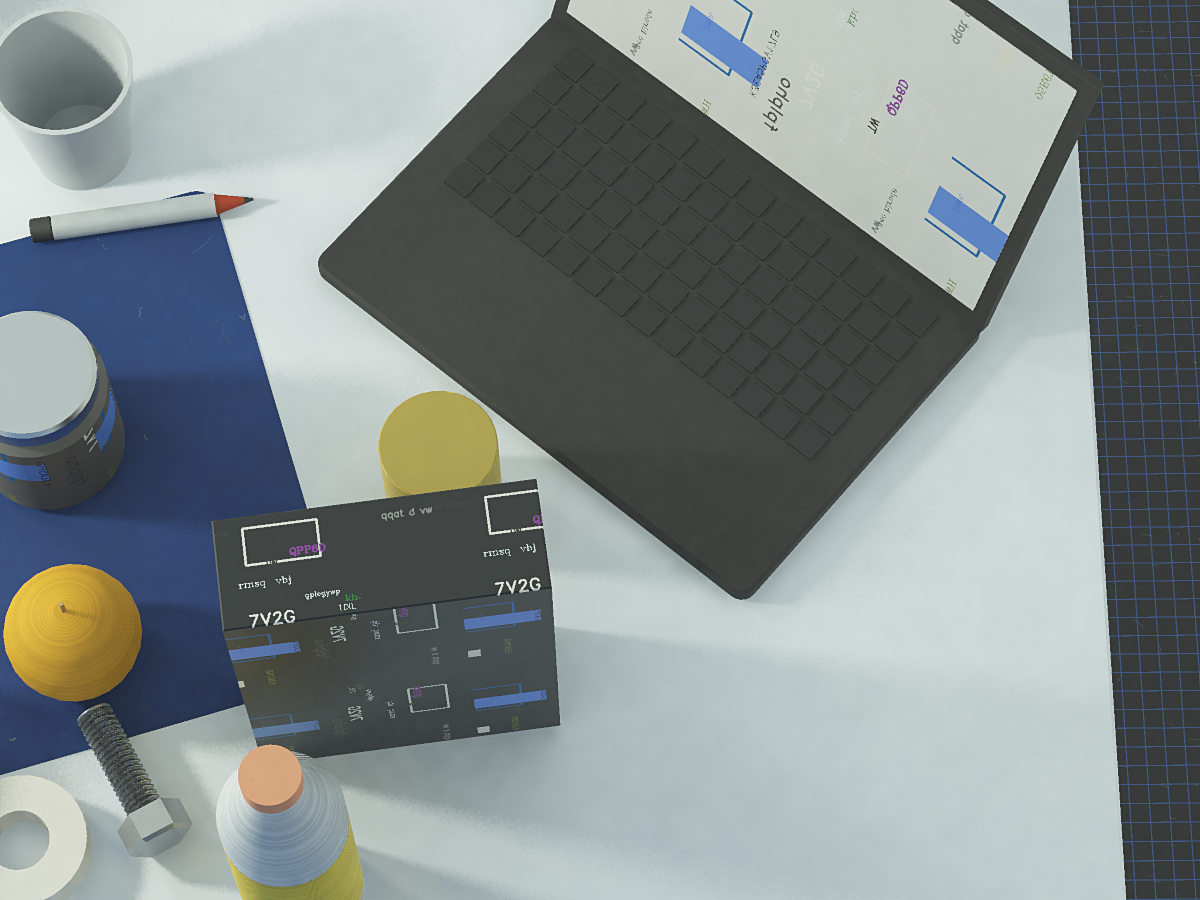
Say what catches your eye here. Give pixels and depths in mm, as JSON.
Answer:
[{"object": "bottle", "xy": [288, 829], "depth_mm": 1756}, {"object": "laptop", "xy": [723, 244], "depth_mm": 2043}]

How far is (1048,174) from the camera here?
1.93 m

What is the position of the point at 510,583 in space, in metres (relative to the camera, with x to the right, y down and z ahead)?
(-0.043, 0.064, 1.759)

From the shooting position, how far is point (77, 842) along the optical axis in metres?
1.91

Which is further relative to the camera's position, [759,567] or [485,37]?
[485,37]

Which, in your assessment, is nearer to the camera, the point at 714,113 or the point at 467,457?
the point at 467,457

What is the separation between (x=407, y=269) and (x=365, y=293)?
0.03 meters

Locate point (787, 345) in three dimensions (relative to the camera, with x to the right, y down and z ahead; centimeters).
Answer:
(10.3, -5.7, 201.8)

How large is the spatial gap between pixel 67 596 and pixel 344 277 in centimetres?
25.3

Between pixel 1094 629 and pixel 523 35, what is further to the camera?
pixel 523 35

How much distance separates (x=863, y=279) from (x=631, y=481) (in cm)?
17.5

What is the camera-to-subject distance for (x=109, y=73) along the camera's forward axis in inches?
80.86

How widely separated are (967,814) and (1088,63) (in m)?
1.00

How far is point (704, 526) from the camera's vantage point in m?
1.98

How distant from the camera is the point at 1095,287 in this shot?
2.71 m

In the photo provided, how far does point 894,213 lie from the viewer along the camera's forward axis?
2.02 metres

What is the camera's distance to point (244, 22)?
6.940ft

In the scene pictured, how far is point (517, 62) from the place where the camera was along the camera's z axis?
2.09 meters
